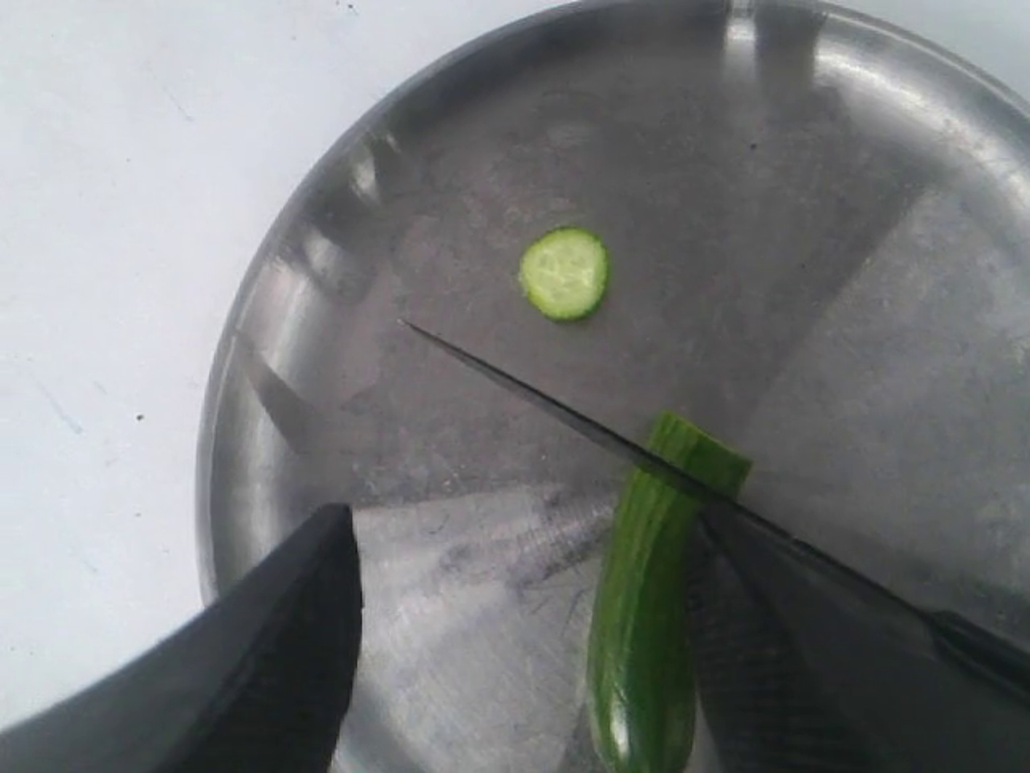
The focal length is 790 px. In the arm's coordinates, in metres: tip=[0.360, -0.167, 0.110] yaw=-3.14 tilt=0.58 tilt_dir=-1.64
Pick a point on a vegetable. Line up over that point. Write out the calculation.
Vegetable: at (638, 651)
Going straight down, the gripper lands at: (503, 548)
Offset right in the picture: about 0.029 m
Offset up in the picture: about -0.020 m
Picture right, in the arm's axes = (cos(yaw), sin(yaw)) = (cos(-3.14), sin(-3.14)) = (-1.000, -0.002)
Picture up, in the arm's axes = (-sin(yaw), cos(yaw)) = (0.002, -1.000)
Move = offset right * picture right + offset up * picture up = 0.029 * (-1.000, -0.002) + (-0.020) * (0.002, -1.000) = (-0.029, 0.020) m
Goal = tip + move = (0.360, -0.167) + (-0.029, 0.020) = (0.331, -0.147) m
Distance to move = sqrt((-0.029)^2 + 0.020^2) = 0.035 m
Lined up before the move (within 0.02 m)? 0.035 >= 0.02, so no
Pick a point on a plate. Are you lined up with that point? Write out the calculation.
Plate: at (799, 181)
Going straight down, the gripper lands at: (503, 548)
Offset right in the picture: about 0.081 m
Offset up in the picture: about 0.100 m
Picture right, in the arm's axes = (cos(yaw), sin(yaw)) = (cos(-3.14), sin(-3.14)) = (-1.000, -0.002)
Picture up, in the arm's axes = (-sin(yaw), cos(yaw)) = (0.002, -1.000)
Move = offset right * picture right + offset up * picture up = 0.081 * (-1.000, -0.002) + 0.100 * (0.002, -1.000) = (-0.081, -0.100) m
Goal = tip + move = (0.360, -0.167) + (-0.081, -0.100) = (0.279, -0.267) m
Distance to move = sqrt((-0.081)^2 + (-0.100)^2) = 0.129 m
Lined up (within 0.02 m)? 0.129 >= 0.02, so no
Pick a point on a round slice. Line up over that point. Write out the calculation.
Round slice: at (564, 274)
Going straight down, the gripper lands at: (503, 548)
Offset right in the picture: about 0.015 m
Offset up in the picture: about 0.071 m
Picture right, in the arm's axes = (cos(yaw), sin(yaw)) = (cos(-3.14), sin(-3.14)) = (-1.000, -0.002)
Picture up, in the arm's axes = (-sin(yaw), cos(yaw)) = (0.002, -1.000)
Move = offset right * picture right + offset up * picture up = 0.015 * (-1.000, -0.002) + 0.071 * (0.002, -1.000) = (-0.015, -0.071) m
Goal = tip + move = (0.360, -0.167) + (-0.015, -0.071) = (0.345, -0.238) m
Distance to move = sqrt((-0.015)^2 + (-0.071)^2) = 0.073 m
Lined up before the move (within 0.02 m)? 0.073 >= 0.02, so no
